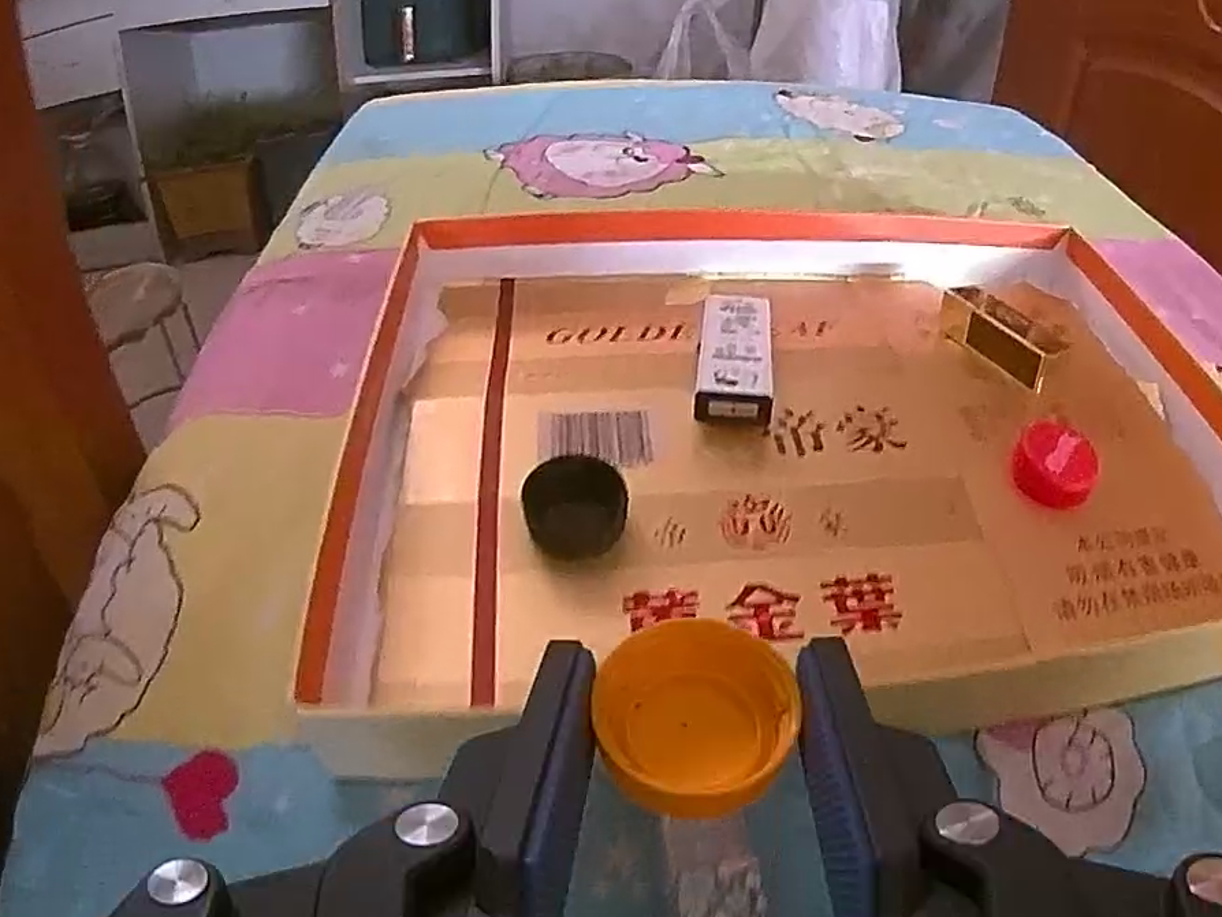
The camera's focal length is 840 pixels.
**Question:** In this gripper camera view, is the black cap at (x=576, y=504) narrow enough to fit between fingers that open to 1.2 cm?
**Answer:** No

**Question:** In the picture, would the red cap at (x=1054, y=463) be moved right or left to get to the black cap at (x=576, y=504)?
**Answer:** Left

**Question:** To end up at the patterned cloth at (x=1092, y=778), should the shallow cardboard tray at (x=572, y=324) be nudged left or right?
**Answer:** Right

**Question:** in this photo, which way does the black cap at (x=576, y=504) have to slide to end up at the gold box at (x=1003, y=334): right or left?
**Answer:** Right

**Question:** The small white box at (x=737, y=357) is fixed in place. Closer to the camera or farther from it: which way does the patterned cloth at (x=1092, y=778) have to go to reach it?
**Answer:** Farther

